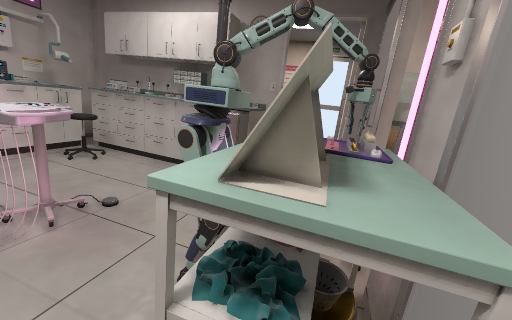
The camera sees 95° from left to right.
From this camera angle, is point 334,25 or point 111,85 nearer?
point 334,25

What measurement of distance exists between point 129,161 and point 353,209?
11.095ft

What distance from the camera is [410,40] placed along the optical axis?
1.817 metres

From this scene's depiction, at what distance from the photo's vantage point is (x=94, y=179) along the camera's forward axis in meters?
2.478

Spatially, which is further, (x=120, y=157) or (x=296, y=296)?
(x=120, y=157)

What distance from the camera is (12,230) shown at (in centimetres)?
153.4

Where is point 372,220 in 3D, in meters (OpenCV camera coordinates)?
(0.172, 0.090, 0.349)

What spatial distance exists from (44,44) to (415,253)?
483.7cm

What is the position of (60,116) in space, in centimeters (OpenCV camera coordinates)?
(-133.3, -29.7, 160.7)

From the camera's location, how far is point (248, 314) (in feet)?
1.643

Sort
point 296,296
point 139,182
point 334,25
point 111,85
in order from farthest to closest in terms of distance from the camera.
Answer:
1. point 111,85
2. point 139,182
3. point 334,25
4. point 296,296

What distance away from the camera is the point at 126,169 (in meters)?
2.882

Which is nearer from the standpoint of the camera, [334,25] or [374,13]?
[334,25]

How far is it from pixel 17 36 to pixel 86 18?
3.551ft

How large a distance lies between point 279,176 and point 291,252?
365 mm

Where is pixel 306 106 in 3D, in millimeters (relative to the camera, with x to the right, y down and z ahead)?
(93, -98, 432)

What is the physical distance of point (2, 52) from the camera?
3.008m

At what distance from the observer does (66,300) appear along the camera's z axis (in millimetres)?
1098

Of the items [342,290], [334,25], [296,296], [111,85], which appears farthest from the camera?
[111,85]

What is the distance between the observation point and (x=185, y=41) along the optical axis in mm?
3119

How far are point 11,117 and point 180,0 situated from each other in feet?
9.554

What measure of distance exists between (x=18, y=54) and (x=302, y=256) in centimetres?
446.0

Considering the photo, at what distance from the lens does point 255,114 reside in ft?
9.511
